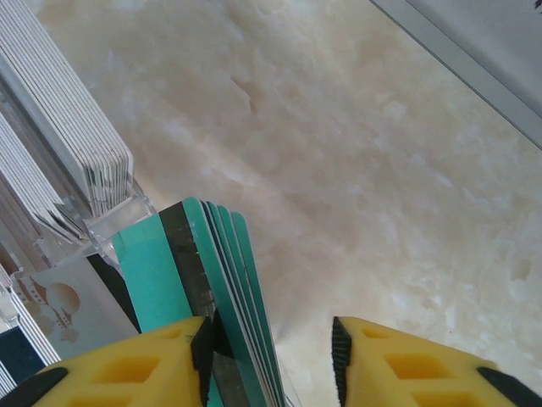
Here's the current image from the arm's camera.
From the lens, the table located at (x=356, y=170) is about 22.4 centimetres away.
The direct distance between the table located at (x=356, y=170) and the spot at (x=73, y=287) works out to 17.4 centimetres.
Looking through the camera, the spot at (x=86, y=236) is about 11.9 centimetres away.
The direct distance between the spot at (x=524, y=131) and the spot at (x=52, y=238) works out to 30.4 centimetres.
